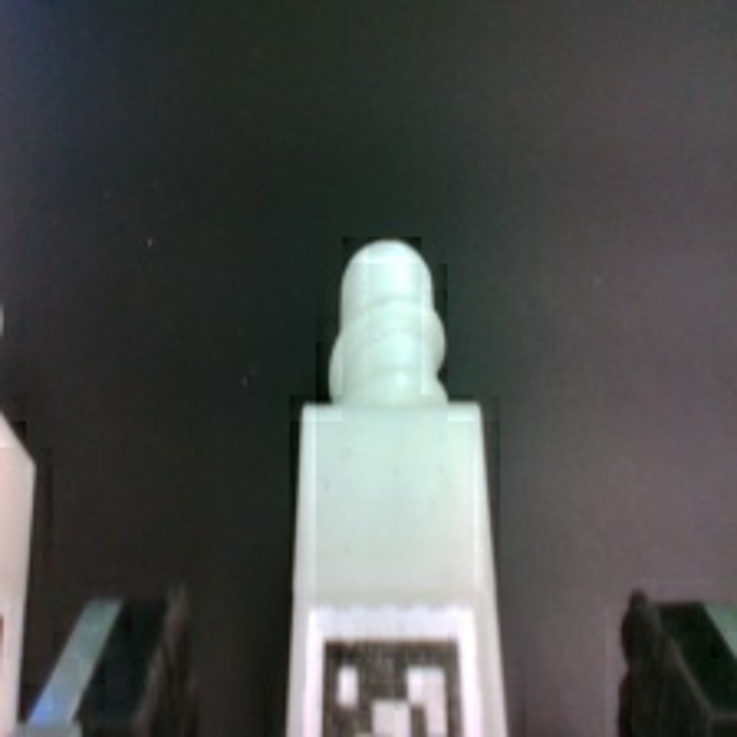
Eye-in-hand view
What's the distance between the surface at (57,50) and the surface at (676,307)?
a) 11 cm
b) 19 cm
=> b
Now find how far the surface at (406,67) is from the surface at (485,620).
a) 5 cm
b) 3 cm
c) 1 cm
d) 11 cm
=> d
Looking at this photo, what's the depth of the surface at (485,620)?
a) 8 cm
b) 5 cm
c) 3 cm
=> a
What's the as-the-crow-flies distance from the surface at (373,126) to the surface at (199,307)?
a) 11 cm
b) 22 cm
c) 6 cm
=> c
What's the depth to the surface at (57,50)?
a) 16 cm
b) 47 cm
c) 28 cm
d) 79 cm
=> a
Quick one: depth of the surface at (676,307)?
a) 49 cm
b) 94 cm
c) 13 cm
d) 25 cm
=> c
Tell me the distance between the camera and the surface at (406,67).
a) 33 cm
b) 16 cm
c) 8 cm
=> b
From the camera's point of view, is the surface at (199,307) or the surface at (373,126) farther away?
a) the surface at (199,307)
b) the surface at (373,126)
=> b
